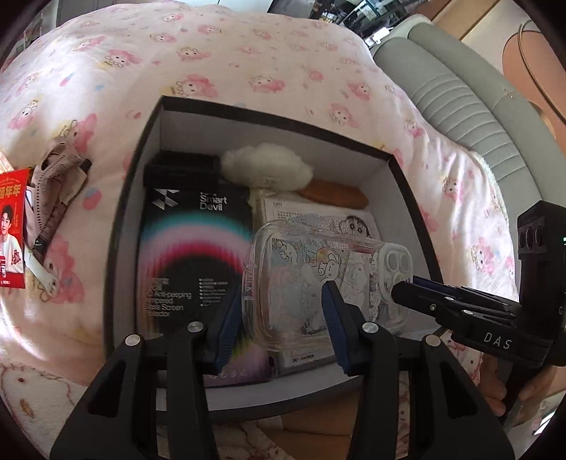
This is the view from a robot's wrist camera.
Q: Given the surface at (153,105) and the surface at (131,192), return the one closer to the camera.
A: the surface at (131,192)
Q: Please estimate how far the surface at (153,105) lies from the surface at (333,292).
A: 329 millimetres
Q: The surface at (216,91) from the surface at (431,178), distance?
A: 465 millimetres
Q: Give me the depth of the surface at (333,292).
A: 97 millimetres
